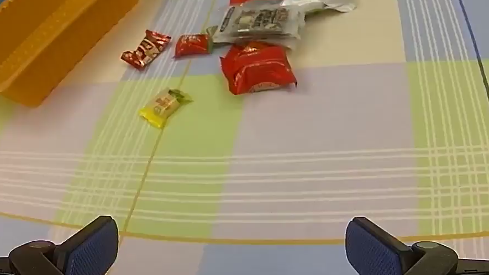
Since the yellow candy @ [165, 105] won't move, the larger red packet @ [258, 69] must go to the left in the image to meet it.
Left/right direction to push the empty orange plastic tray @ [11, 51] to the yellow candy @ [165, 105]: right.
The photo shows the small red packet @ [192, 44], relative to the empty orange plastic tray @ [11, 51], on the right.
Distance to the camera of the yellow candy @ [165, 105], compared with the empty orange plastic tray @ [11, 51]: closer.
the depth move for the larger red packet @ [258, 69] to reach the empty orange plastic tray @ [11, 51], relative to the camera, is farther
The red twist-wrapped candy @ [145, 48], compared to the larger red packet @ [258, 69], appears on the left side in the image.
Considering only the image's vertical axis, the way the yellow candy @ [165, 105] lies from the small red packet @ [192, 44] is down.
